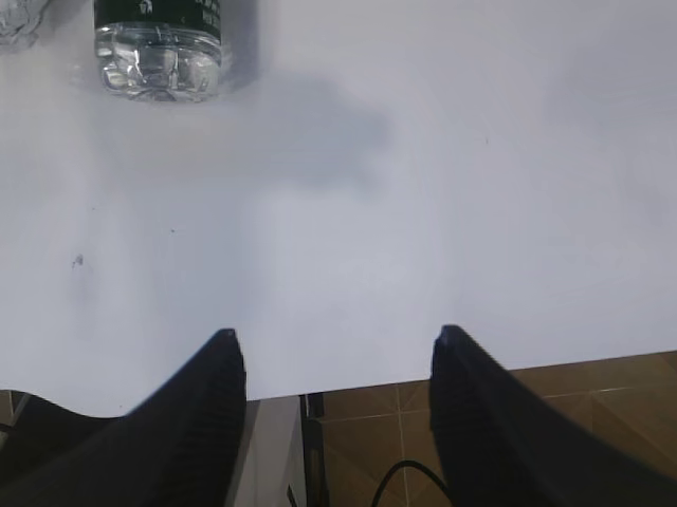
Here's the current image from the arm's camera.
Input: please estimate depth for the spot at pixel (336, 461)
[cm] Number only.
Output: 119.2
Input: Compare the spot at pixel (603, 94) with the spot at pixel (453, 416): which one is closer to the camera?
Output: spot at pixel (453, 416)
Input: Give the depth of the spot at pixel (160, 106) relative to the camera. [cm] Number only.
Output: 29.9
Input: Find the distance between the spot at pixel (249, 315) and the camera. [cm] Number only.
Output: 31.3
